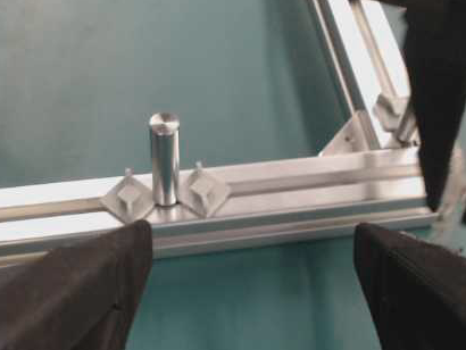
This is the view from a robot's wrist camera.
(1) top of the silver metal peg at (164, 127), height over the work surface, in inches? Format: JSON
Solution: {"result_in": 3.3}
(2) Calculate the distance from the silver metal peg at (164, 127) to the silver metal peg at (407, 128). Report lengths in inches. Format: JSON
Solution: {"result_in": 5.2}
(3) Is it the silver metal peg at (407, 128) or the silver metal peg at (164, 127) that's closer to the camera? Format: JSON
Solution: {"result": "silver metal peg at (164, 127)"}
